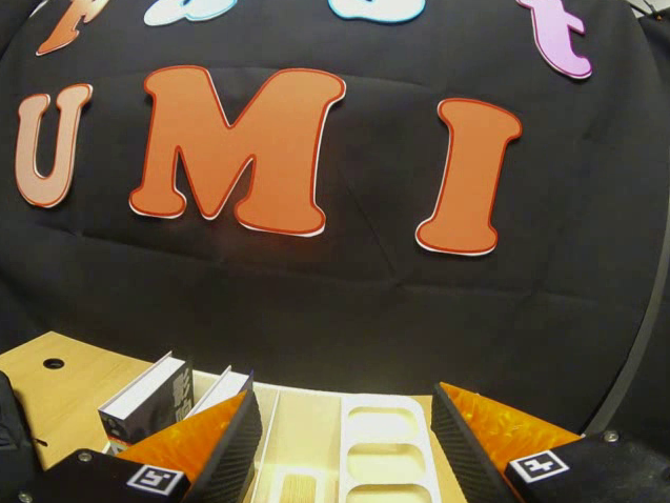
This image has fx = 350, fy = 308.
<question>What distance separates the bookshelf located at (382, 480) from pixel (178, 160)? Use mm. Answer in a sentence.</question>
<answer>The real-world distance between the bookshelf located at (382, 480) and pixel (178, 160) is approximately 590 mm.</answer>
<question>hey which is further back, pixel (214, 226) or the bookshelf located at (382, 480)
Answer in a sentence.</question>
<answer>From the camera's viewpoint, the farther of pixel (214, 226) and the bookshelf located at (382, 480) is pixel (214, 226).</answer>
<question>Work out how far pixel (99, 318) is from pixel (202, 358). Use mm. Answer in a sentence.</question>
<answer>The vector from pixel (99, 318) to pixel (202, 358) has a length of 262 mm.</answer>
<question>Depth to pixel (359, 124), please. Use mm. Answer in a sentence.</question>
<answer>The estimated depth of pixel (359, 124) from the camera is 502 mm.</answer>
